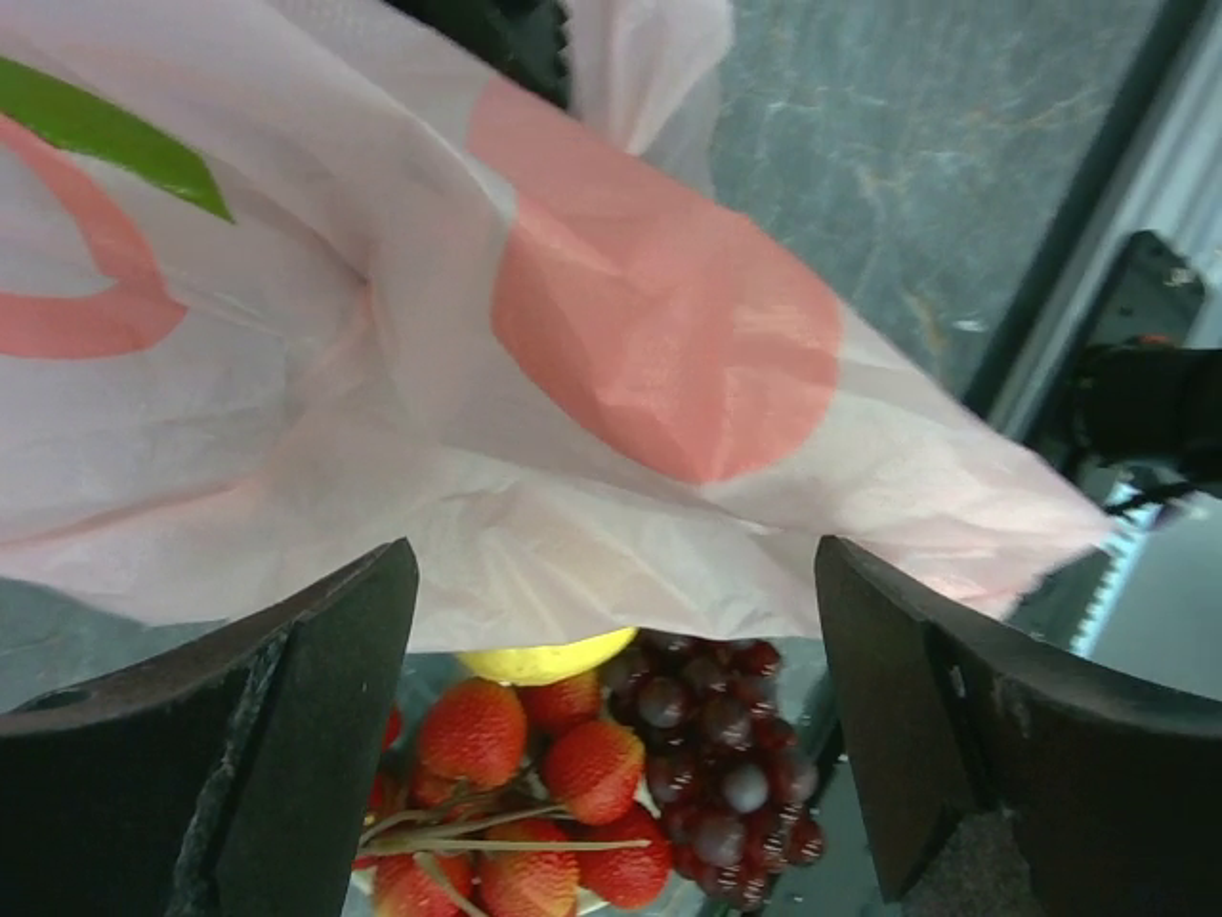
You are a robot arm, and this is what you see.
Work out how far the lemon @ <527, 667> is from the camera's viewpoint. Tell me briefly.
Roughly 26.4 cm from the viewpoint.
The red fruit @ <472, 734> less wide than 6 cm? Reply YES or NO.
YES
farther from camera: the bag @ <340, 300> or the red fruit @ <472, 734>? Tell me briefly.
The more distant is the red fruit.
